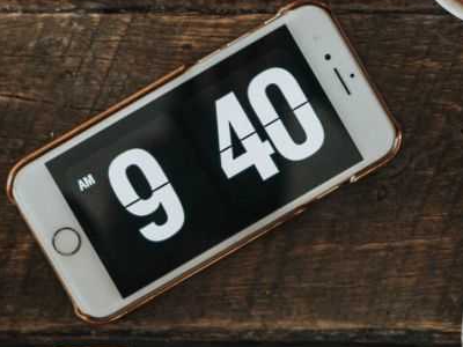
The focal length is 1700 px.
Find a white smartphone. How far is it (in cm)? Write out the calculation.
Pixel: (204, 162)
Opposite edges: (44, 251), (364, 73)
Size in pixels = √((364 - 44)² + (251 - 73)²) = 366 px
Physical size ≈ 13.6 cm
Distance from the camera = focal length × physical size / size in pixels = 1700 × 13.6 / 366 = 63.2 cm
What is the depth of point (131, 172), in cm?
63.2
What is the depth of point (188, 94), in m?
0.633
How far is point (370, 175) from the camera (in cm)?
64.0
